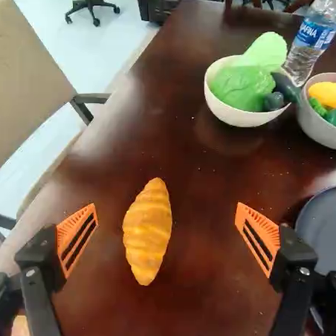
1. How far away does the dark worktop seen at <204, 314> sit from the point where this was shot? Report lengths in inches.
8.4 inches.
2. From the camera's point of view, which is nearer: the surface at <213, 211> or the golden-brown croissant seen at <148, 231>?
The golden-brown croissant seen at <148, 231>.
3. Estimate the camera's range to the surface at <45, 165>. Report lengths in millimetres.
1096 millimetres.
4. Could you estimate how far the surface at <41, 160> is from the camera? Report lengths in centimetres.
111.2 centimetres.
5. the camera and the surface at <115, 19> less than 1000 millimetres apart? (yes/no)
No.
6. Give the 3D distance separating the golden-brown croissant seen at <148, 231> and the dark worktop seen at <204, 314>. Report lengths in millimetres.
125 millimetres.
